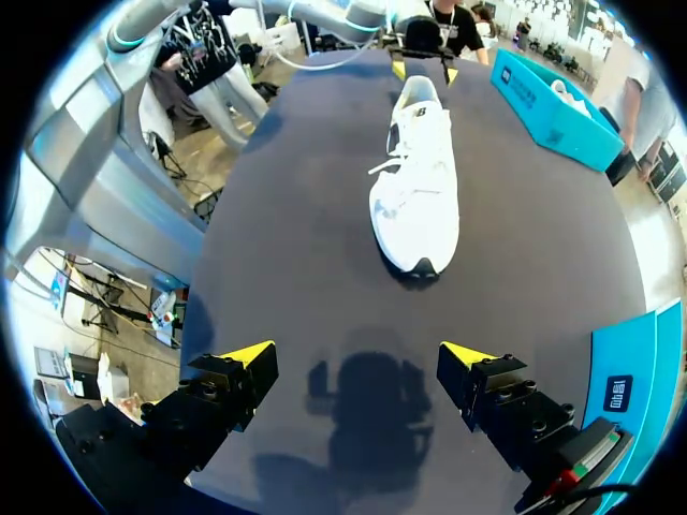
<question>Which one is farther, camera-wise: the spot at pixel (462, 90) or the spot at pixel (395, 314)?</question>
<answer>spot at pixel (462, 90)</answer>
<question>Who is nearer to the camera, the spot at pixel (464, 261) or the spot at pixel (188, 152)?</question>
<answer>spot at pixel (464, 261)</answer>
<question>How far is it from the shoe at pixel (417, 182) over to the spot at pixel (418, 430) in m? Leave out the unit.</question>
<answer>0.274</answer>
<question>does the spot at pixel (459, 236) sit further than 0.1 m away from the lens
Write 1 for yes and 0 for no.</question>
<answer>1</answer>
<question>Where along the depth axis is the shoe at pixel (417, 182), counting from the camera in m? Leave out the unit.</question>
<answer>0.219</answer>
